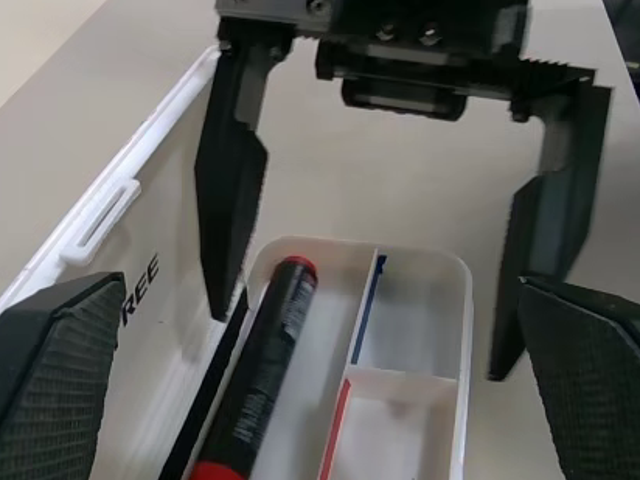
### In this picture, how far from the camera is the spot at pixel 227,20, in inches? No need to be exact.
6 in.

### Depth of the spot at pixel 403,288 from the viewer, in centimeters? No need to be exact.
26 cm.

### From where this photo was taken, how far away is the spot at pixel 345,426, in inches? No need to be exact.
9 in.

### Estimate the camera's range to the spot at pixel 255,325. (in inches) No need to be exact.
9 in.

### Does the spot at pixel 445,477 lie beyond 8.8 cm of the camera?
Yes.

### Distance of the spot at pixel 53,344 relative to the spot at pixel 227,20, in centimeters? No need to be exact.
12 cm.

